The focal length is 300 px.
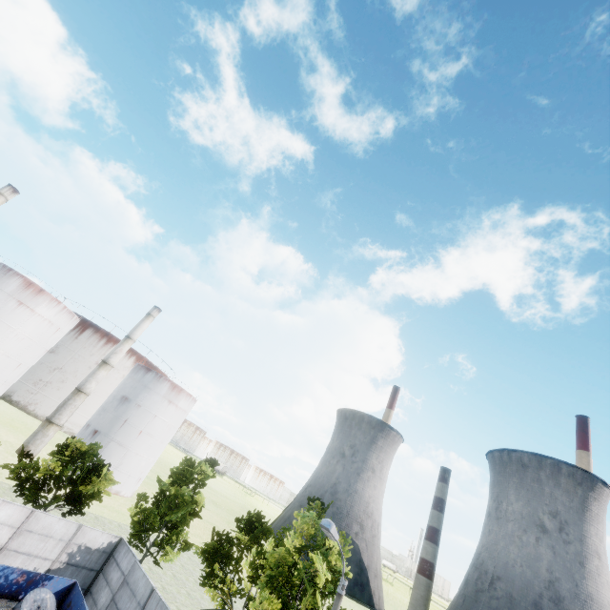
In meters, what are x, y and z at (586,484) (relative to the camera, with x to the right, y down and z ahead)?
(60.89, 38.84, 65.94)

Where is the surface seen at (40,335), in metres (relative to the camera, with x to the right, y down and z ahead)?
(-35.50, 4.16, 40.94)

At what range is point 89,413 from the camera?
73.8 meters

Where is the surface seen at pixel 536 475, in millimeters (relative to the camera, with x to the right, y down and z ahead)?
(52289, 38489, 69000)

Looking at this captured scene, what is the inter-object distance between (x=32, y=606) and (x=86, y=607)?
7.09 feet

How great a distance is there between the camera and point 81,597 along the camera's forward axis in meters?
15.1

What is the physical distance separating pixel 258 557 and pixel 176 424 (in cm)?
4084

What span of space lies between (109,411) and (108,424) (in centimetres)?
222

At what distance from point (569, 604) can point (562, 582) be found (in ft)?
9.88

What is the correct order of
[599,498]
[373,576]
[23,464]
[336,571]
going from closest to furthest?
[336,571] → [23,464] → [599,498] → [373,576]

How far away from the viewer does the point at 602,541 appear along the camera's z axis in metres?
62.7

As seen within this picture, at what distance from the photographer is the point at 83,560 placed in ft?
61.0

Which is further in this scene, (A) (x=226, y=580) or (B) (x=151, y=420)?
(B) (x=151, y=420)

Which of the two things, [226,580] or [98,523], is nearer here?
[226,580]

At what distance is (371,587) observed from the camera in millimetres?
76625

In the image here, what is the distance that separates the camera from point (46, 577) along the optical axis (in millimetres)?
15180

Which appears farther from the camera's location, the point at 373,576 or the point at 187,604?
the point at 373,576

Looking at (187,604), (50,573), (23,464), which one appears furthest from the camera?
(187,604)

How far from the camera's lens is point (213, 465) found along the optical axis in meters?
24.9

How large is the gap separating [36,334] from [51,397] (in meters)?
40.7

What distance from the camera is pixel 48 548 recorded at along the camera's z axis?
57.2 ft

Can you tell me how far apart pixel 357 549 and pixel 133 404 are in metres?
70.3

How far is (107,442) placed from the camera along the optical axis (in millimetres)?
46219
